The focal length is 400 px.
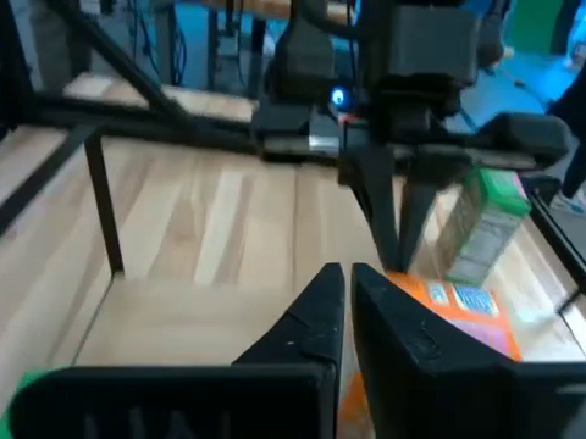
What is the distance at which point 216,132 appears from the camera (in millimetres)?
572

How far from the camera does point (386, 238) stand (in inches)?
8.90

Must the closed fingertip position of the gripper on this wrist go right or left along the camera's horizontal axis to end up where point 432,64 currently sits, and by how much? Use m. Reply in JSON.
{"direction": "right", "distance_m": 0.048}

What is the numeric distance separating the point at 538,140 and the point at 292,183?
1.165 feet

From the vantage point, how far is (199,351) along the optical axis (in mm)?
288

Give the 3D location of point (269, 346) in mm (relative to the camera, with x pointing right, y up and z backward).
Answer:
(-4, -20, -64)

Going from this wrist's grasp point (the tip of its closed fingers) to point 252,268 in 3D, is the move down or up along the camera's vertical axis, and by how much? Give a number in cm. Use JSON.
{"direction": "down", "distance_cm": 3.3}

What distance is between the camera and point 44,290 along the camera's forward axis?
0.36 metres

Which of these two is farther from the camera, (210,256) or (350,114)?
(210,256)

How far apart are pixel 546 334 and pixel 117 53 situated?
22.32 inches

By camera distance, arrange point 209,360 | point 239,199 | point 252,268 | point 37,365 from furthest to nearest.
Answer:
1. point 239,199
2. point 252,268
3. point 37,365
4. point 209,360

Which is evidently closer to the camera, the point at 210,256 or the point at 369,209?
the point at 369,209

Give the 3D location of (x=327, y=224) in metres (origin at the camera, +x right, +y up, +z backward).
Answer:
(0.043, -0.007, -0.484)

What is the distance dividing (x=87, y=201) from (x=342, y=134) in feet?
1.12

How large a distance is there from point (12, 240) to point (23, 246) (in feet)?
0.05

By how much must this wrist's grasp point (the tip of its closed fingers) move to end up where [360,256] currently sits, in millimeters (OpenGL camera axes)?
(60, -24, -341)

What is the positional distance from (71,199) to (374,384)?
18.16 inches

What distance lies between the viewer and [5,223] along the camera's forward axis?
175mm

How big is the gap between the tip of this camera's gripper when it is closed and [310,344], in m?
0.05

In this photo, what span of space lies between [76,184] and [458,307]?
45.0 centimetres

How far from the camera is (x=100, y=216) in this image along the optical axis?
0.940 ft

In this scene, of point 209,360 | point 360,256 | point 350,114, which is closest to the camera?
point 350,114

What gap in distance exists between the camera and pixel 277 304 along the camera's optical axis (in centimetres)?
32.7

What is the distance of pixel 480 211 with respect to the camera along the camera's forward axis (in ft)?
1.24

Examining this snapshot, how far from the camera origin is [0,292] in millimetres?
353

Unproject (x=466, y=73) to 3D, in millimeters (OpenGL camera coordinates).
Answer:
(82, 68, -181)
